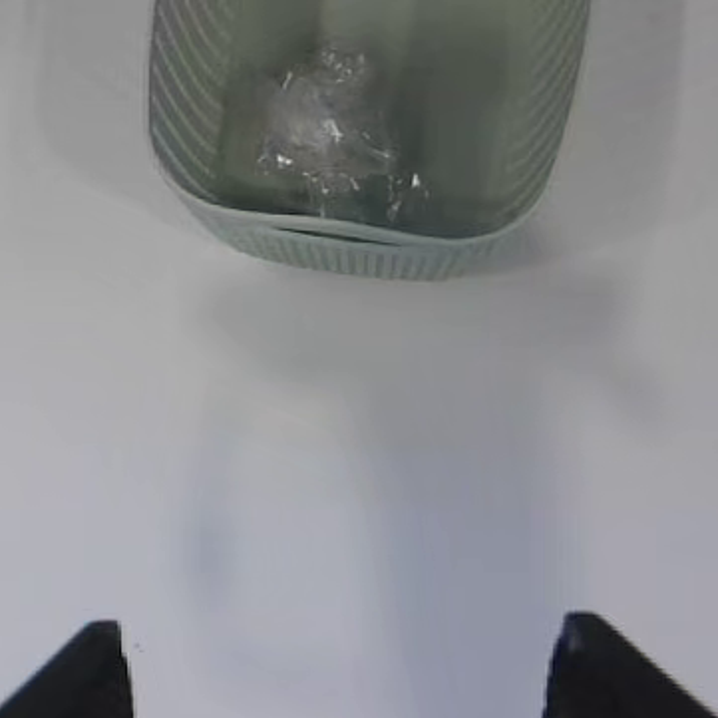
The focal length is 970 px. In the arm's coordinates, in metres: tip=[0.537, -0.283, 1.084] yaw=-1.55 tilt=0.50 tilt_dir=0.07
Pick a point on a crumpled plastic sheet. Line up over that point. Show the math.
Crumpled plastic sheet: pixel (335, 136)
Spot straight below the gripper: (338, 547)
Offset right in the picture ~ 0.000 m
Offset up in the picture ~ 0.171 m
Picture right, in the arm's axes = (cos(yaw), sin(yaw)) = (cos(-1.55), sin(-1.55)) = (0.021, -1.000)
Picture up, in the arm's axes = (-sin(yaw), cos(yaw)) = (1.000, 0.021)
Move = offset right * picture right + offset up * picture up = 0.000 * (0.021, -1.000) + 0.171 * (1.000, 0.021) = (0.171, 0.004) m
New position = tip + move = (0.537, -0.283) + (0.171, 0.004) = (0.708, -0.279) m
Distance to move = sqrt(0.171**2 + 0.004**2) = 0.171 m
Lined up already (within 0.02 m)? 0.171 >= 0.02, so no
